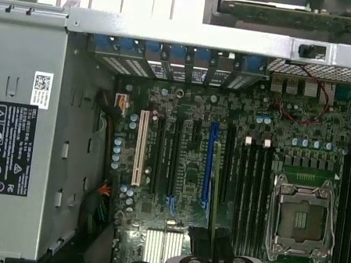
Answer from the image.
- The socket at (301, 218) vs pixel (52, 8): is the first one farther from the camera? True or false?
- true
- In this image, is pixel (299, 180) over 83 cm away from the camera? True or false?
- false
